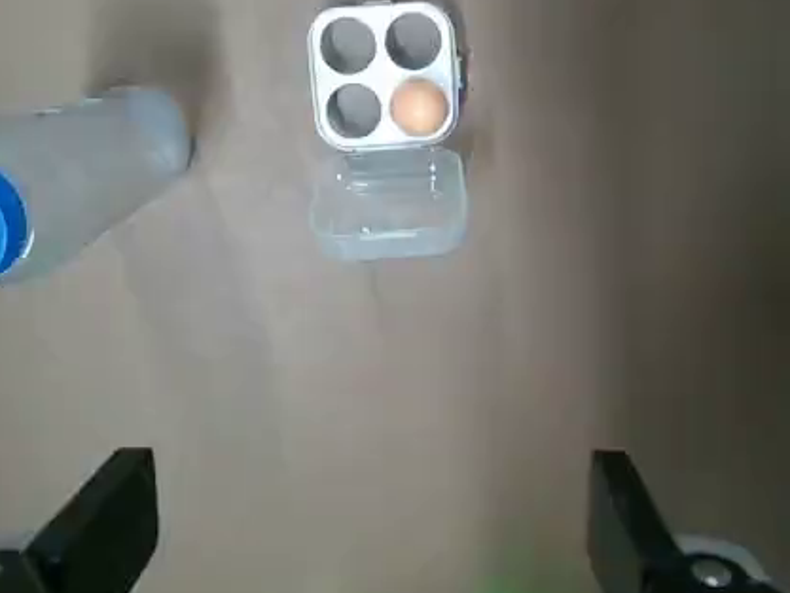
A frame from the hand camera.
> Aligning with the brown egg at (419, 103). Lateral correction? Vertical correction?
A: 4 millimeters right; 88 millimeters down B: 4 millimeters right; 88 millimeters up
B
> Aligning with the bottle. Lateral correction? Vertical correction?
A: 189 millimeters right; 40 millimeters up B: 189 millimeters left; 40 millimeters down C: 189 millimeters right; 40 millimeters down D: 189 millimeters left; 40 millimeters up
D
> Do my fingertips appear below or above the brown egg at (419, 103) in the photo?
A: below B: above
A
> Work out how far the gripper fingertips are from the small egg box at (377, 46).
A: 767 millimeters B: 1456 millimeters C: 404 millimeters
C
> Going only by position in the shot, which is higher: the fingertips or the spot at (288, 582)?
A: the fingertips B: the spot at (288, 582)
A
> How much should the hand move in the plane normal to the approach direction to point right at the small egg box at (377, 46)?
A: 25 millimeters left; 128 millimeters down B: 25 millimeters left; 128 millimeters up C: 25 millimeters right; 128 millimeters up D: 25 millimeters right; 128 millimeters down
B
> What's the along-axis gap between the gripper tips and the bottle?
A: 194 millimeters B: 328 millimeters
A
